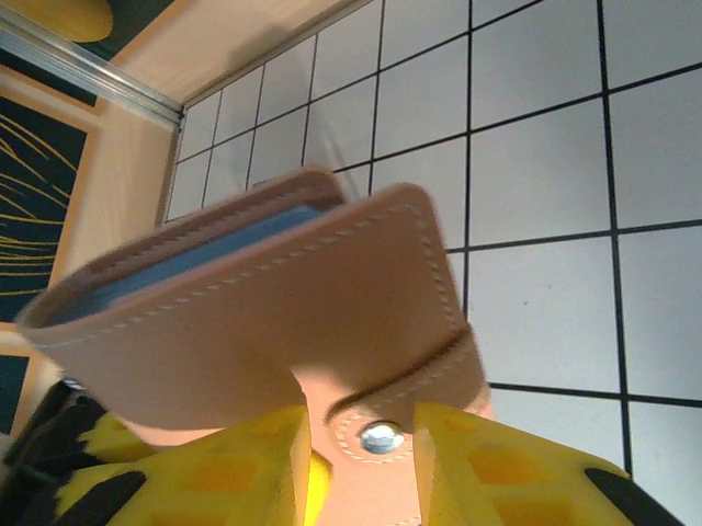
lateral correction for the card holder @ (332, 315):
Left: 5 mm.
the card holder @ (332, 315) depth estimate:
82 mm.
